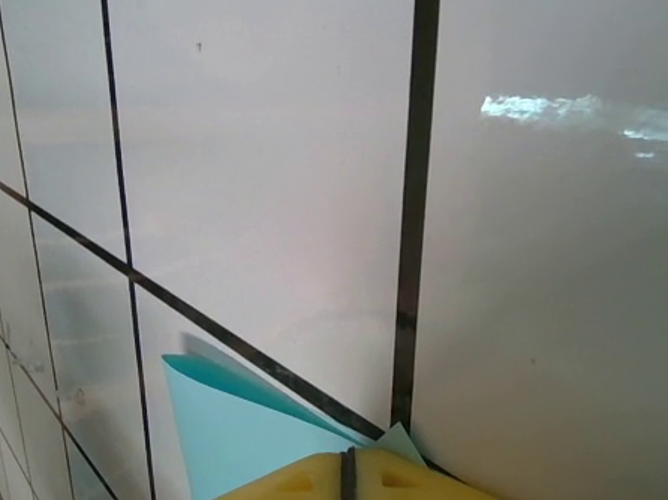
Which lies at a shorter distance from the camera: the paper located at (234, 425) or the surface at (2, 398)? the paper located at (234, 425)
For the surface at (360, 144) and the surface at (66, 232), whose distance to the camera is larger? the surface at (66, 232)
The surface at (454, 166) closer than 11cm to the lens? yes
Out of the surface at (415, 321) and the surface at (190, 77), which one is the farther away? the surface at (190, 77)
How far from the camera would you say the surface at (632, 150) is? around 5.5cm
